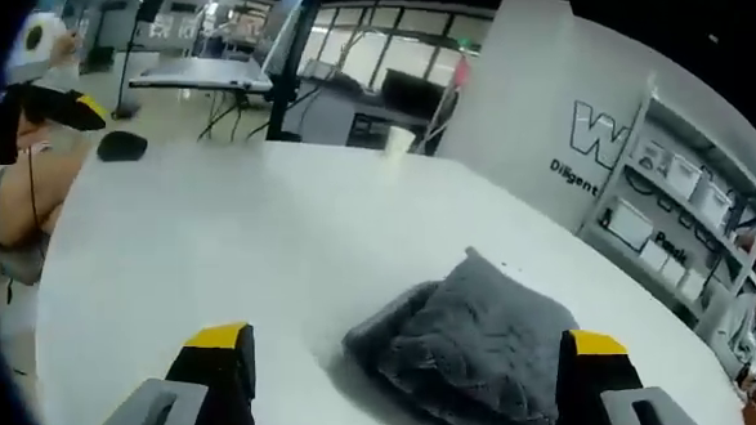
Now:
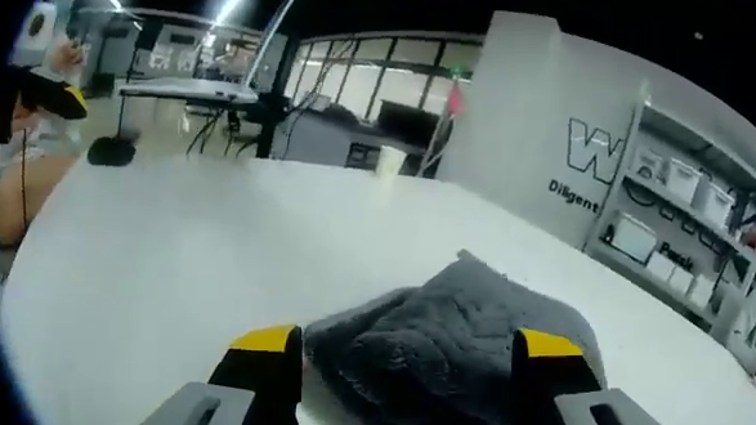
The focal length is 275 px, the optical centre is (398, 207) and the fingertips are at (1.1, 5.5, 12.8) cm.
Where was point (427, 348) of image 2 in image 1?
[450, 351]
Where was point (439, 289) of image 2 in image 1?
[452, 291]
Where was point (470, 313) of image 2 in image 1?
[479, 315]
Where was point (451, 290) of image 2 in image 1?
[462, 292]
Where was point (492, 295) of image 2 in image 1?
[497, 296]
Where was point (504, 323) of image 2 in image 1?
[506, 324]
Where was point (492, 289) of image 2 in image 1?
[497, 289]
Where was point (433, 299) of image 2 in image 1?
[449, 303]
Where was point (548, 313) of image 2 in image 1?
[544, 312]
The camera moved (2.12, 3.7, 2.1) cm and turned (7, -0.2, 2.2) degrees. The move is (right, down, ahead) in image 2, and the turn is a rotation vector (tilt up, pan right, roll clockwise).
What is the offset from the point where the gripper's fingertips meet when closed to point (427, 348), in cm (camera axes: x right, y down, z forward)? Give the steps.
In image 1: (450, 351)
Lens distortion: too large to triangulate
Depth ≈ 11.1 cm
Right of the camera ≈ 1.3 cm
Down from the camera ≈ 6.3 cm
Offset = (right, down, depth) − fingertips = (1.3, 6.3, 11.1) − (1.1, 5.5, 12.8) = (0.2, 0.8, -1.7) cm
Between the fingers? yes
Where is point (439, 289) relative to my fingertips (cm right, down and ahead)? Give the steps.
In image 1: (452, 291)
Lens distortion: too large to triangulate
Depth ≈ 17.6 cm
Right of the camera ≈ 2.7 cm
Down from the camera ≈ 5.4 cm
Offset = (right, down, depth) − fingertips = (2.7, 5.4, 17.6) − (1.1, 5.5, 12.8) = (1.6, -0.1, 4.8) cm
Between the fingers? no
